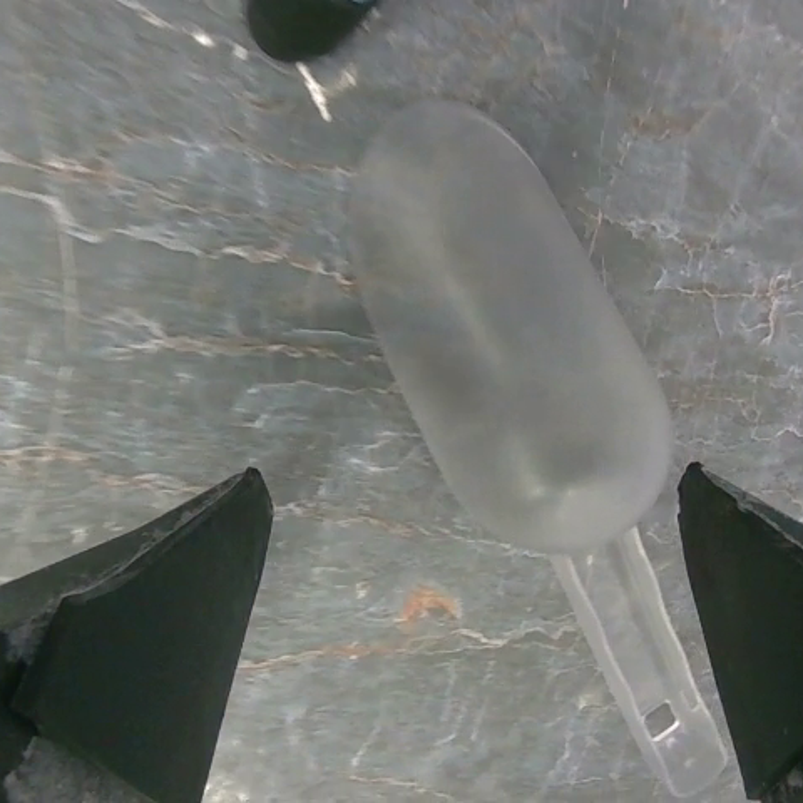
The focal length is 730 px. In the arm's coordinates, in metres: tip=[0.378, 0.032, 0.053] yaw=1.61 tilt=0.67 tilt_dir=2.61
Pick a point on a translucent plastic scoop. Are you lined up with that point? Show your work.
Translucent plastic scoop: pixel (529, 388)
Where the gripper would land if it went straight down: (408, 419)
Error right in the image: about 0.029 m
Error up in the image: about 0.007 m
Image right, in the arm's axes = (cos(yaw), sin(yaw)) = (cos(1.61), sin(1.61)) = (-0.039, 0.999)
Image up, in the arm's axes = (-sin(yaw), cos(yaw)) = (-0.999, -0.039)
Move = error right * image right + error up * image up = 0.029 * (-0.039, 0.999) + 0.007 * (-0.999, -0.039) = (-0.008, 0.029) m
New position = tip + move = (0.378, 0.032) + (-0.008, 0.029) = (0.370, 0.061) m
Length of the move = sqrt((-0.008)^2 + 0.029^2) = 0.030 m
Lined up (within 0.02 m)? 0.030 >= 0.02, so no
